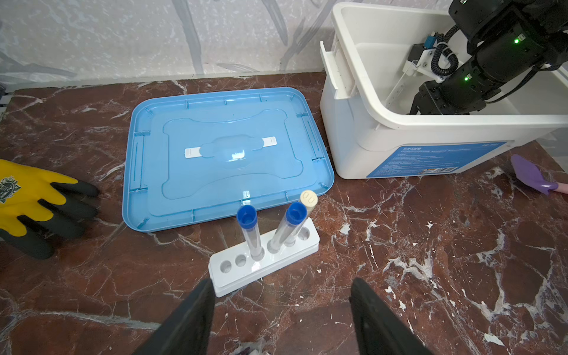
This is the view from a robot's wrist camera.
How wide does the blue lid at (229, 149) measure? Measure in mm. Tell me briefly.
roughly 343 mm
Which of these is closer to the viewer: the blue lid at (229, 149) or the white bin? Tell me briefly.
The white bin, by the look of it.
